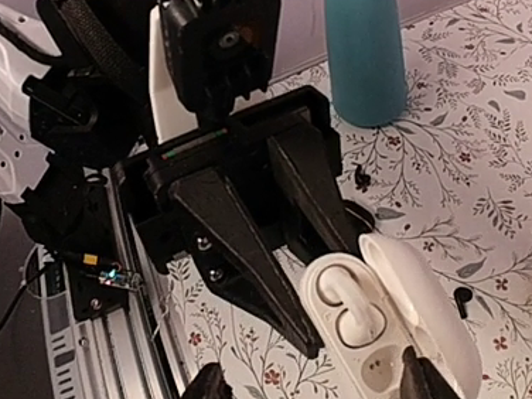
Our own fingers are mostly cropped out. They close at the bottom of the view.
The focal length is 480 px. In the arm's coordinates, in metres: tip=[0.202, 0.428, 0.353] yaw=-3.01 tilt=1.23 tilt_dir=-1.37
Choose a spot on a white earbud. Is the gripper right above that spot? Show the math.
White earbud: at (361, 321)
Going straight down, the gripper lands: below the picture
Gap right in the picture ≈ 0.009 m
Gap up in the picture ≈ 0.027 m
Picture right, in the arm's axes = (cos(yaw), sin(yaw)) = (cos(-3.01), sin(-3.01)) = (-0.991, -0.131)
Picture up, in the arm's axes = (-sin(yaw), cos(yaw)) = (0.131, -0.991)
Move = gap right · picture right + gap up · picture up = 0.009 · (-0.991, -0.131) + 0.027 · (0.131, -0.991) = (-0.005, -0.028) m
Goal = tip + move = (0.202, 0.428) + (-0.005, -0.028) = (0.197, 0.400) m
Distance to move = √((-0.005)² + (-0.028)²) = 0.028 m
Lined up (within 0.02 m)? 0.028 ≥ 0.02, so no
